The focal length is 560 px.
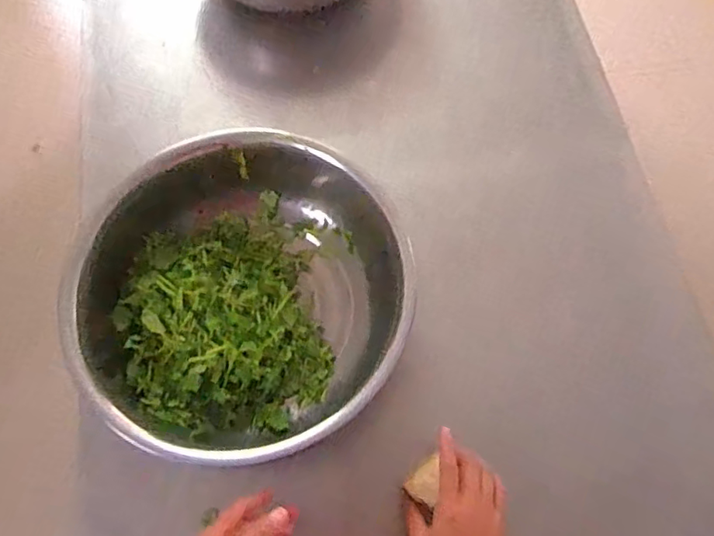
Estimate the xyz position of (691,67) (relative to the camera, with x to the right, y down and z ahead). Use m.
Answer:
(1.254, -0.751, 2.103)

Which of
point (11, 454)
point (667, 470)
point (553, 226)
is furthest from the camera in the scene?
point (11, 454)

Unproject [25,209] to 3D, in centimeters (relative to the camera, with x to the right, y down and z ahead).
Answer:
(-99.1, -17.5, 168.2)

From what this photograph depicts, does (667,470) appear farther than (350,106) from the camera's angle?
No

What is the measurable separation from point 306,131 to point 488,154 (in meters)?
0.27

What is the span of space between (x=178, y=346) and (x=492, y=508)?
0.39 meters

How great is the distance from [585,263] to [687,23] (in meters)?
1.88

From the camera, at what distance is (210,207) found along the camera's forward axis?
76.0 centimetres

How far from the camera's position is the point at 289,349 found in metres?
0.68

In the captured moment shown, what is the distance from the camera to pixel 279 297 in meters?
0.69

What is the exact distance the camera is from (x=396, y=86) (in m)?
0.85

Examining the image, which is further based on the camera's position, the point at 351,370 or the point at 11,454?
the point at 11,454

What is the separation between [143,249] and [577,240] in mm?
567

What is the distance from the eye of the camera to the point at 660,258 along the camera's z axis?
2.378ft

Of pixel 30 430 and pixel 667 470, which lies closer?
pixel 667 470

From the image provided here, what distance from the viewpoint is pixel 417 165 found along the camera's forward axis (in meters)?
0.82

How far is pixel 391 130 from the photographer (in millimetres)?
829

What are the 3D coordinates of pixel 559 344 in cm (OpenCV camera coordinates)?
(26.9, 10.2, 74.6)

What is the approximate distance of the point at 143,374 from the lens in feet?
2.12

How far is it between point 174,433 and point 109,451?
105 millimetres

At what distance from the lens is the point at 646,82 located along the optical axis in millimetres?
2253

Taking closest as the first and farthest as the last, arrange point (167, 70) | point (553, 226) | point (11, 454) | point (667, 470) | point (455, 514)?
point (455, 514)
point (667, 470)
point (553, 226)
point (167, 70)
point (11, 454)

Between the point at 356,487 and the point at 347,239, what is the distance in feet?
1.02
